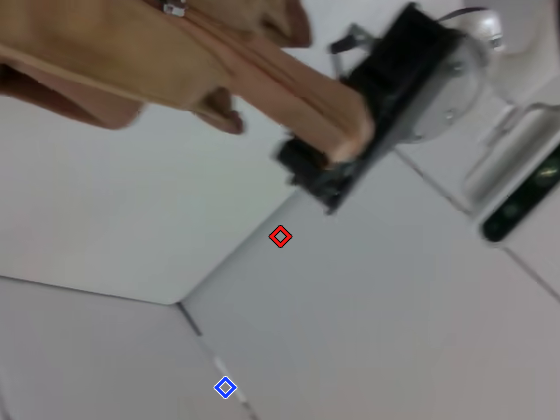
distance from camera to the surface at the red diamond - 83.4cm
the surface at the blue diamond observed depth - 78.4cm
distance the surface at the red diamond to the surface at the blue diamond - 23.5cm
